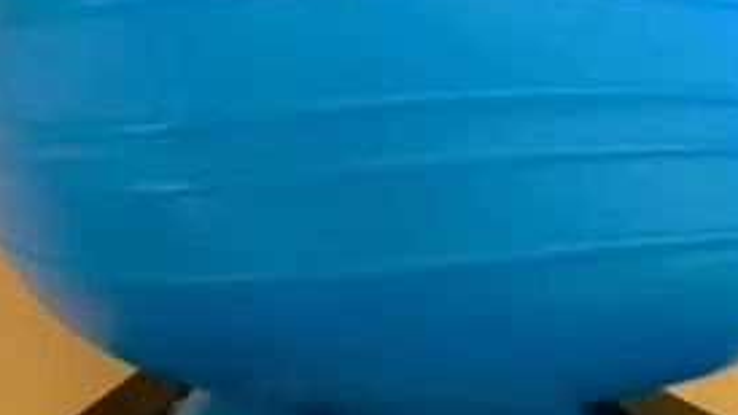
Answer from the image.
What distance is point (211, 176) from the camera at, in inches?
2.4 in

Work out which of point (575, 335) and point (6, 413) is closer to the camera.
point (575, 335)

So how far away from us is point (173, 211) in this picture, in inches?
2.4 in

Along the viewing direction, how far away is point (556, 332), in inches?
2.5 in

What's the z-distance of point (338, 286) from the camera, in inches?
2.4 in

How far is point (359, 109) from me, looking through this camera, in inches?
2.3 in

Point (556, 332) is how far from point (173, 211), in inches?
1.1 in

